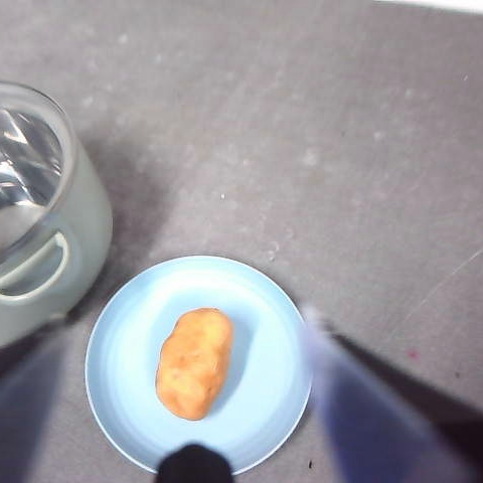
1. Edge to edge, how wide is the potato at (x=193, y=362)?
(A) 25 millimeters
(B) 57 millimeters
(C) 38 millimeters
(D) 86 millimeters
B
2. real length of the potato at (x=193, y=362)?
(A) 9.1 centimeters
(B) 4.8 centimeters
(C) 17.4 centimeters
A
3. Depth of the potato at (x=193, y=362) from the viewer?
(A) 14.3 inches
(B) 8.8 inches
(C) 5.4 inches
A
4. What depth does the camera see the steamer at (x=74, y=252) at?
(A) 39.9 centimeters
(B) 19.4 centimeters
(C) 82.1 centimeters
A
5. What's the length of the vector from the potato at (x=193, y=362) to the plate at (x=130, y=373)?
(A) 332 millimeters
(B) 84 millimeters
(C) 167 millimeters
B
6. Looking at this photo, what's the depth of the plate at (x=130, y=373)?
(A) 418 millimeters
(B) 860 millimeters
A
